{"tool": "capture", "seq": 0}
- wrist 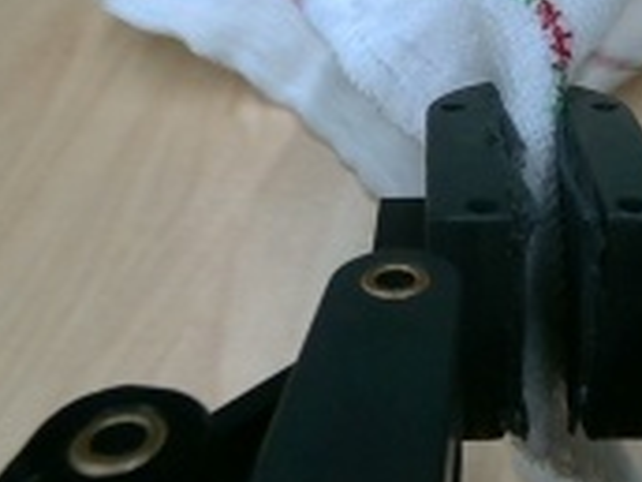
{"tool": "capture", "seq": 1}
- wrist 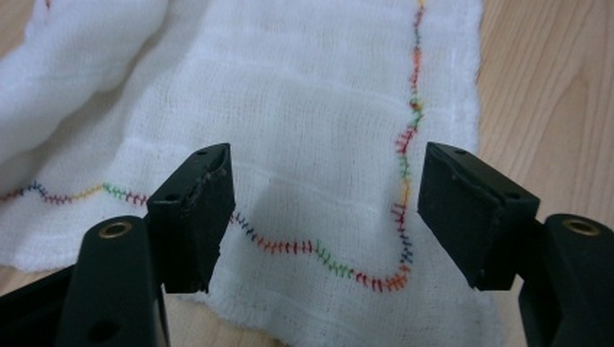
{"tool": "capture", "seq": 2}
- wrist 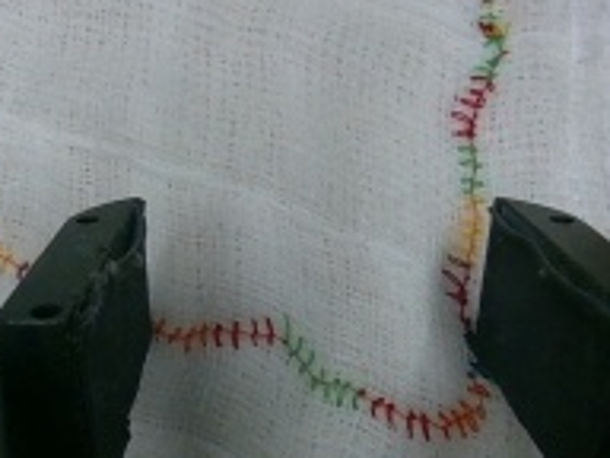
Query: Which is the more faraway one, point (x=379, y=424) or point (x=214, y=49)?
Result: point (x=214, y=49)
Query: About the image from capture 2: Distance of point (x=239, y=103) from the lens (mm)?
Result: 112
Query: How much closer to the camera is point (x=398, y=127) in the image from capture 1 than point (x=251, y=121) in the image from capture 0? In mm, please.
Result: 109
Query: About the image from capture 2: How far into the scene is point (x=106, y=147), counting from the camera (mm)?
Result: 112
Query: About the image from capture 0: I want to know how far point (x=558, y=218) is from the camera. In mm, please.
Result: 92
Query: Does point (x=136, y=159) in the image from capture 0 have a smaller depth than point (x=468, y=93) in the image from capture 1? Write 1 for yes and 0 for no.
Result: 0
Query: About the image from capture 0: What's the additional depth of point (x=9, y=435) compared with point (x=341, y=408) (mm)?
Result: 149
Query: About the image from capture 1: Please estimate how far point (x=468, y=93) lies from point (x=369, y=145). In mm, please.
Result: 53
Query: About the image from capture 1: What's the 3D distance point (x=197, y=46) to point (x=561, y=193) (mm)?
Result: 166
